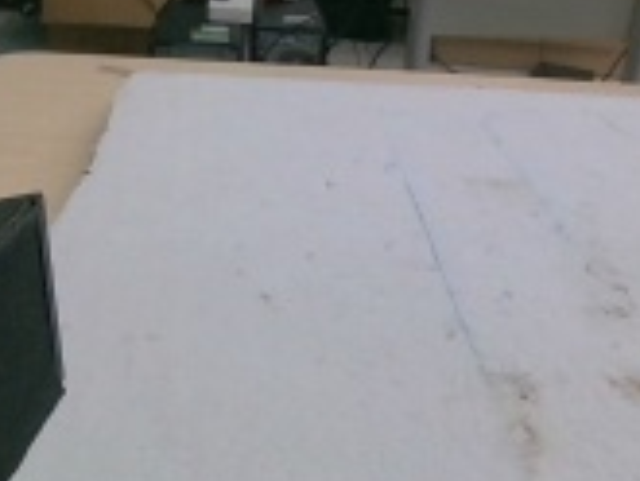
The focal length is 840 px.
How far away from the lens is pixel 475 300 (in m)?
0.279

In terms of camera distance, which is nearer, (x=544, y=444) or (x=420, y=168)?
(x=544, y=444)

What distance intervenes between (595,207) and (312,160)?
0.122 m

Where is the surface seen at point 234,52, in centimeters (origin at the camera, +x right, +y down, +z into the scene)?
(-16.1, -35.8, 158.5)

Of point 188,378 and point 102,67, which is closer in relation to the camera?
point 188,378

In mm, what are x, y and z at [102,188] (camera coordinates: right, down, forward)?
(-86, -21, 335)

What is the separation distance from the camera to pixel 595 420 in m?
0.229

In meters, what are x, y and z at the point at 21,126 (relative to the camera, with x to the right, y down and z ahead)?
(-0.150, -0.058, 0.425)

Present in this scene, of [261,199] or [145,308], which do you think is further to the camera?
[261,199]

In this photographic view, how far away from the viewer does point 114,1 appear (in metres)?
2.478

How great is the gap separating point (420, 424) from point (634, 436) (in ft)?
0.186

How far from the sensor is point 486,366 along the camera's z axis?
0.247 m

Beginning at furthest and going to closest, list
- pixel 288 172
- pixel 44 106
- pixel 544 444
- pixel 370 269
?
pixel 44 106 > pixel 288 172 > pixel 370 269 > pixel 544 444

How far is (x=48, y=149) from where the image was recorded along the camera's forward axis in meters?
0.401

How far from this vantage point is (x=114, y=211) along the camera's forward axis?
1.044ft

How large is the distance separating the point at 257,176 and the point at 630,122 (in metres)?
0.214

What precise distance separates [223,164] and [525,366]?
0.545 feet

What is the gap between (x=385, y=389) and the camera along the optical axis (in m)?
0.235

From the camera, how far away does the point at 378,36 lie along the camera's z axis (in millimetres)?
2877

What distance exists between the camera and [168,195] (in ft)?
1.089

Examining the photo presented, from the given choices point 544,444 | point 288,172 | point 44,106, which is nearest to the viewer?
point 544,444

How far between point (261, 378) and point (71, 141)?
220 millimetres

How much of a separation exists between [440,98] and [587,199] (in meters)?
0.127
